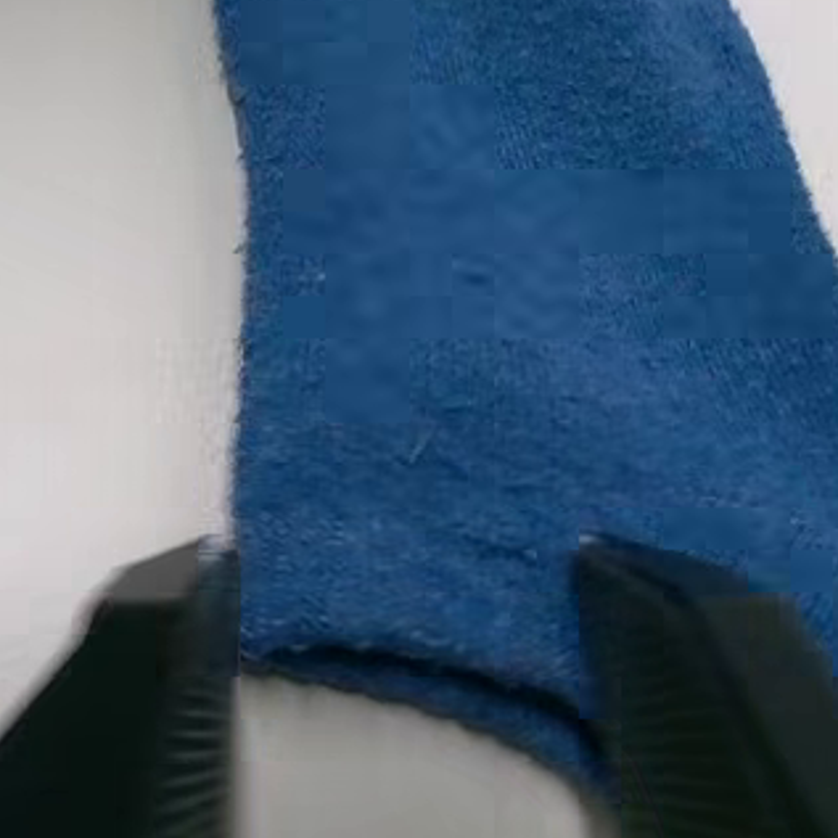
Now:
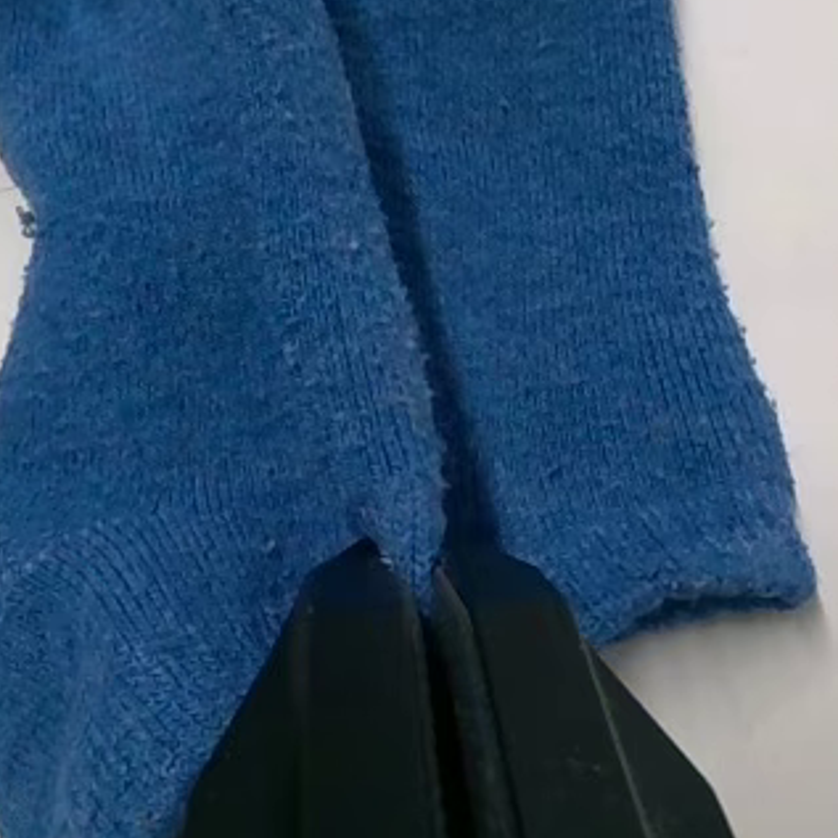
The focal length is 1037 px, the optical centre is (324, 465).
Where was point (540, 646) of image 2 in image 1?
on the gripper
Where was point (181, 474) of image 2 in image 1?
out of view
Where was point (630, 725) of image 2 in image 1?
on the gripper
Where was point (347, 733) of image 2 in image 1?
on the gripper
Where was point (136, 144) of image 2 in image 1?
out of view
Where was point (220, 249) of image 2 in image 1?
out of view
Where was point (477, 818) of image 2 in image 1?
on the gripper
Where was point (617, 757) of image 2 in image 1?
on the gripper
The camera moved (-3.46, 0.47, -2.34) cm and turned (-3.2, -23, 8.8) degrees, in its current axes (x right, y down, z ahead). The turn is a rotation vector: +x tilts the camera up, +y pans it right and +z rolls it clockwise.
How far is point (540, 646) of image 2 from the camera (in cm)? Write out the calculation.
Match in image 1: it moves with the camera, so can't triangulate
Depth by eye ≈ 7.2 cm
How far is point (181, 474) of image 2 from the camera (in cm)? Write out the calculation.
Match in image 1: out of view, so can't triangulate
Depth by eye ≈ 10.8 cm
